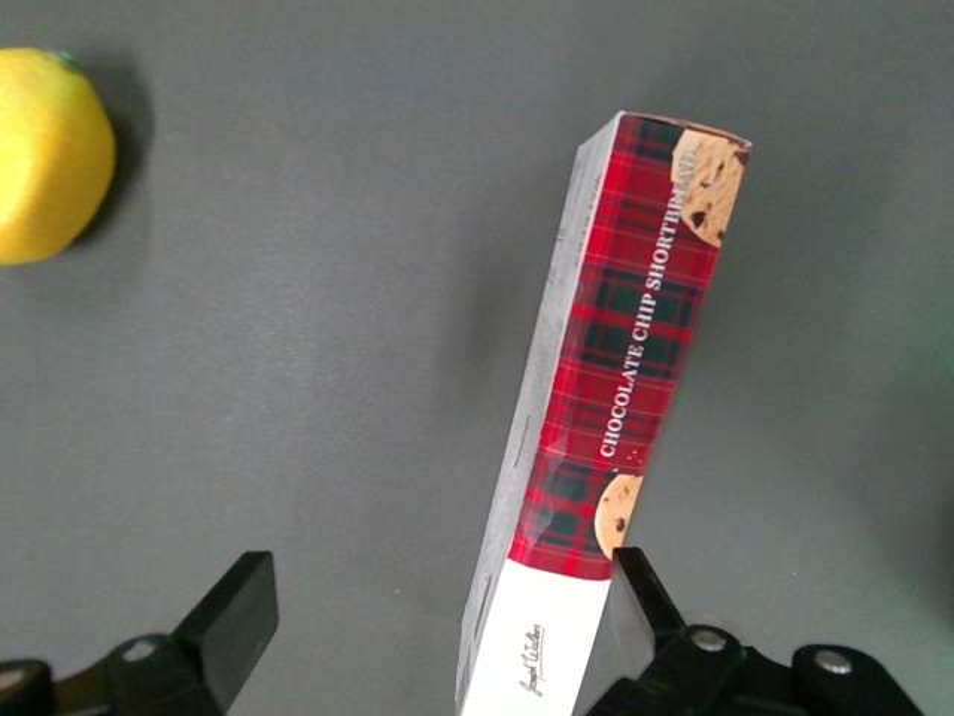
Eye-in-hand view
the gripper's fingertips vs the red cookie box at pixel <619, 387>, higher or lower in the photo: Lower
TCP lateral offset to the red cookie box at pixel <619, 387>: Right by 5.2 cm
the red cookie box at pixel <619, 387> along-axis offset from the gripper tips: 0.9 cm
